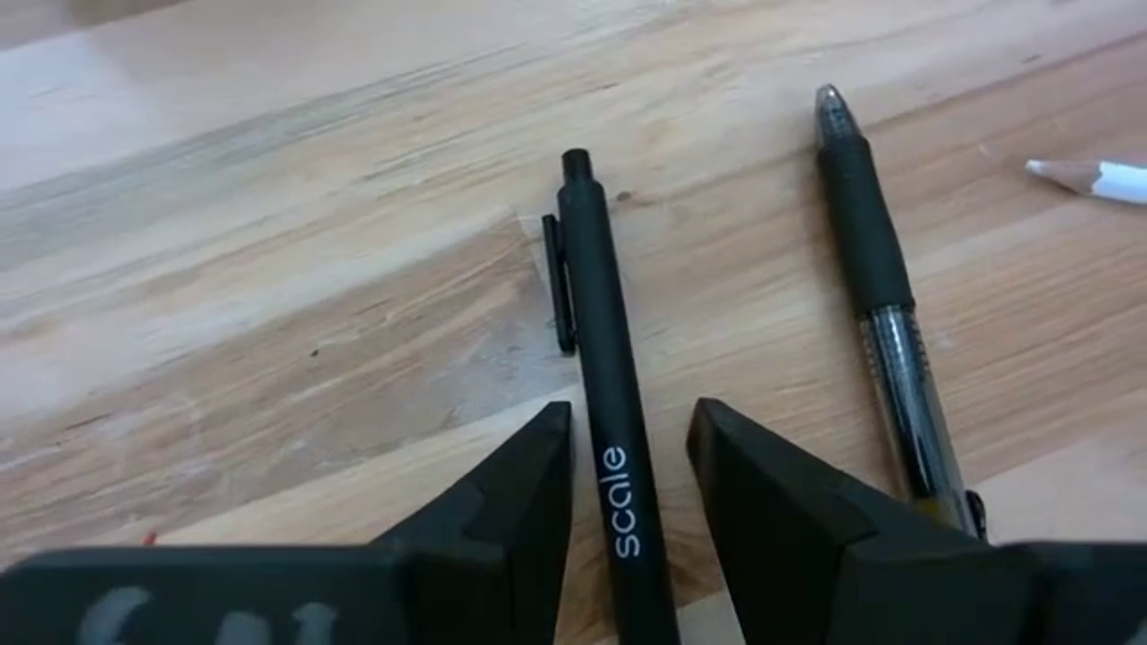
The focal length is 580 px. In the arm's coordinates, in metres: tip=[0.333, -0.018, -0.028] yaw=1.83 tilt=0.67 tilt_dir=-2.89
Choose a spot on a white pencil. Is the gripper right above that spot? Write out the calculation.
White pencil: pixel (1094, 176)
Going straight down, the gripper lands at: (633, 429)
Offset right in the picture ≈ 0.095 m
Offset up in the picture ≈ 0.050 m
Picture right, in the arm's axes = (cos(yaw), sin(yaw)) = (cos(1.83), sin(1.83)) = (-0.256, 0.967)
Picture up, in the arm's axes = (-sin(yaw), cos(yaw)) = (-0.967, -0.256)
Move = offset right × picture right + offset up × picture up = 0.095 × (-0.256, 0.967) + 0.050 × (-0.967, -0.256) = (-0.073, 0.079) m
Goal = tip + move = (0.333, -0.018) + (-0.073, 0.079) = (0.260, 0.061) m
Distance to move = √((-0.073)² + 0.079²) = 0.108 m
Lined up (within 0.02 m)? 0.108 ≥ 0.02, so no
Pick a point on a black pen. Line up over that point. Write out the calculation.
Black pen: pixel (606, 359)
Going straight down, the gripper lands at: (633, 429)
Offset right in the picture ≈ -0.005 m
Offset up in the picture ≈ 0.012 m
Picture right, in the arm's axes = (cos(yaw), sin(yaw)) = (cos(1.83), sin(1.83)) = (-0.256, 0.967)
Picture up, in the arm's axes = (-sin(yaw), cos(yaw)) = (-0.967, -0.256)
Move = offset right × picture right + offset up × picture up = -0.005 × (-0.256, 0.967) + 0.012 × (-0.967, -0.256) = (-0.010, -0.008) m
Goal = tip + move = (0.333, -0.018) + (-0.010, -0.008) = (0.323, -0.026) m
Distance to move = √((-0.010)² + (-0.008)²) = 0.013 m
Lined up before moving (within 0.02 m)? 0.013 < 0.02, so yes
